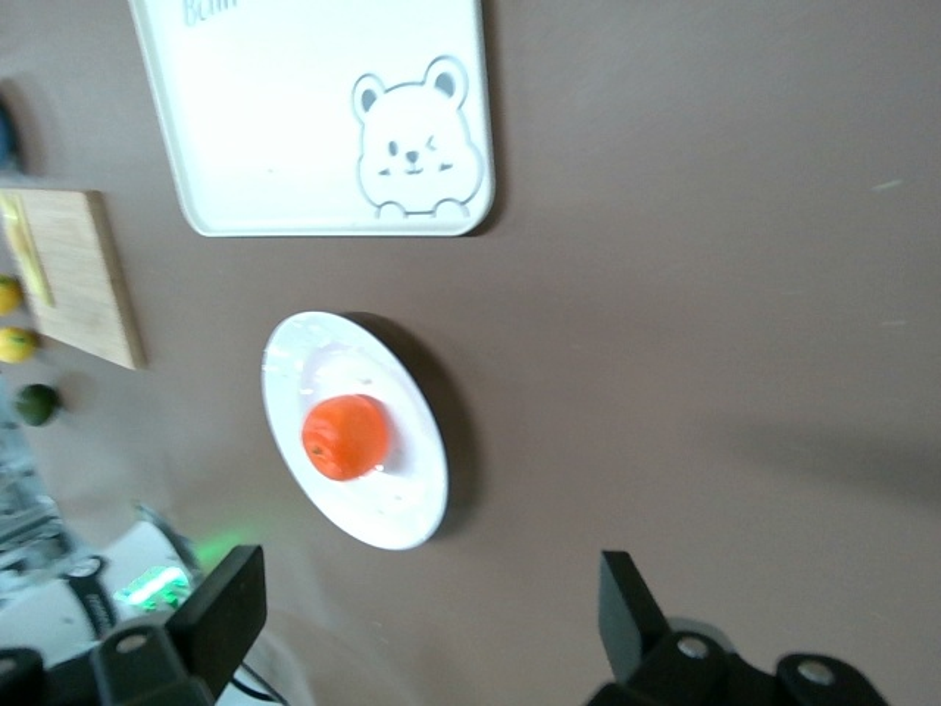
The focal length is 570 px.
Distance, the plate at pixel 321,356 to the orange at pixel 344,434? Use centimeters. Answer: 8.3 cm.
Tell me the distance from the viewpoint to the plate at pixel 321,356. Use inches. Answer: 20.2 in.
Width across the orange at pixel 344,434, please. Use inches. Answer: 2.7 in.
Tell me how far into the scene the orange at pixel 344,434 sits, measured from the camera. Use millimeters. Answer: 469 mm.
